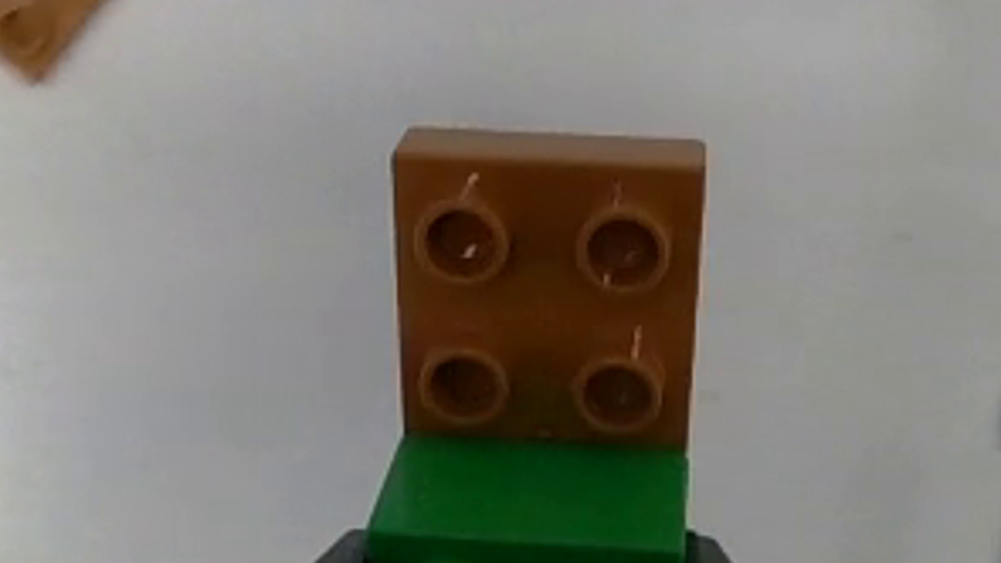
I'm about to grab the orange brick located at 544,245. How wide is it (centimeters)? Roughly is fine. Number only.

3

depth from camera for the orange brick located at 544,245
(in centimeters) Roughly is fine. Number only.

13

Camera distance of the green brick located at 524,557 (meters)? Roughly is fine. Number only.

0.13

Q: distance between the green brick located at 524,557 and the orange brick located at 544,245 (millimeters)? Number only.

31

